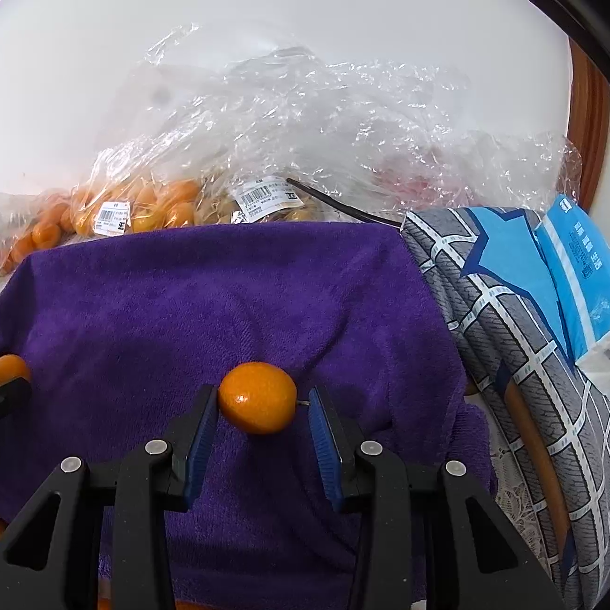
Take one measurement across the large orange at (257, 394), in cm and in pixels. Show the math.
True span: about 2.9 cm
Edges: (257, 362), (257, 433)
Apparent span = 433 - 362 = 71 px
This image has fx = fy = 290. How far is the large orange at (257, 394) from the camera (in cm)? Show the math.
Distance = focal length * true span / apparent span = 290 * 2.9 / 71 = 11.8 cm
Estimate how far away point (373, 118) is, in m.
0.23
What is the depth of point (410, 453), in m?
0.11
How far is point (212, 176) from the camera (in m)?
0.25
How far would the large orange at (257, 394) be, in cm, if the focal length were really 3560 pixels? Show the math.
Distance = focal length * true span / apparent span = 3560 * 2.9 / 71 = 145.4 cm
